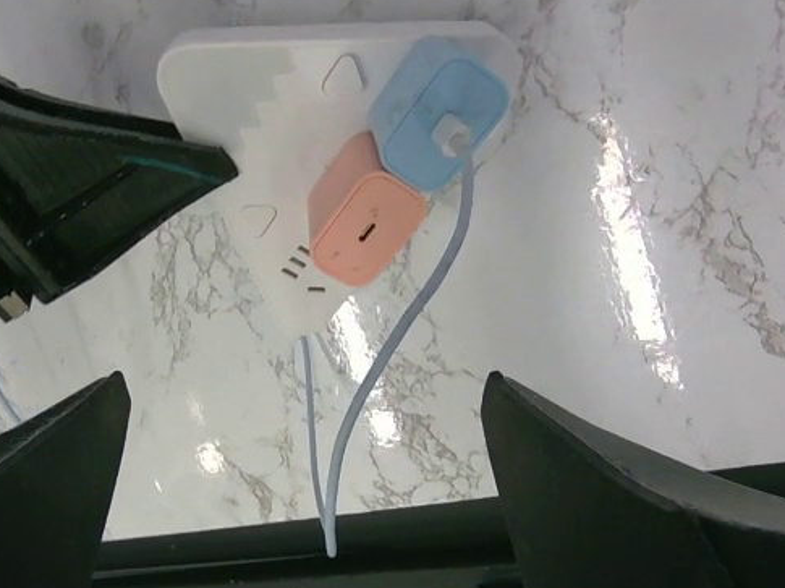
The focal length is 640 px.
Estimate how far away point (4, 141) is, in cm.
20.9
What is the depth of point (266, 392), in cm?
34.3
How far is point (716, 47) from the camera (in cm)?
23.3
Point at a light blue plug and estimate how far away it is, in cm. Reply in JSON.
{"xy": [437, 81], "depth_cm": 21.0}
